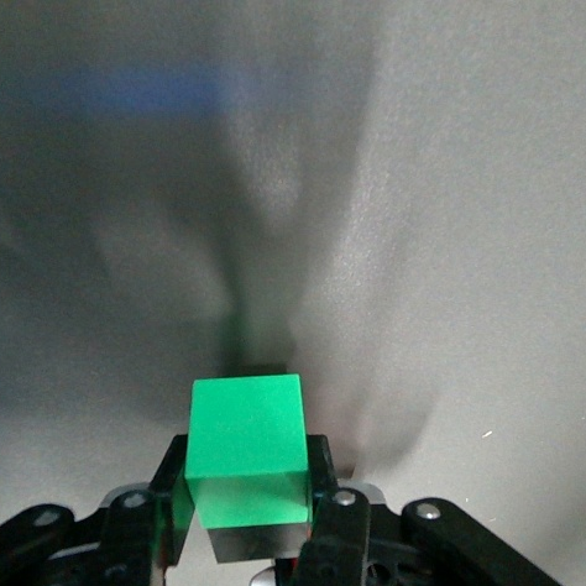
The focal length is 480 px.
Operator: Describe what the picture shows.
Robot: A black gripper holds a green cube between its fingers above a plain grey surface with soft shadows and a faint blue streak.
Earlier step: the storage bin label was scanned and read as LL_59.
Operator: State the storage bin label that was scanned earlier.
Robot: LL_59
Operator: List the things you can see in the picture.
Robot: green cube, black gripper, grey surface
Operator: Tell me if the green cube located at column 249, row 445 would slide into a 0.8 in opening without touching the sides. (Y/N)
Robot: N
